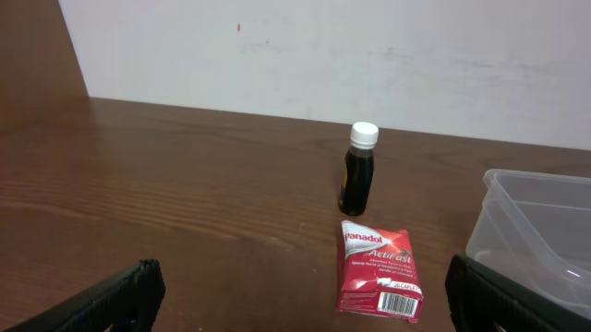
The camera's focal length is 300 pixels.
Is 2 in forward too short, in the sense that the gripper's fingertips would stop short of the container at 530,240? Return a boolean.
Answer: true
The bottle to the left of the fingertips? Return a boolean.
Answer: false
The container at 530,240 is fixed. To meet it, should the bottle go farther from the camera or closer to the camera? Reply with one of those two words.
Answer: closer
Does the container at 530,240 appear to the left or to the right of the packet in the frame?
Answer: right
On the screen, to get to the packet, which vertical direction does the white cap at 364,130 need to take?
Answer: down
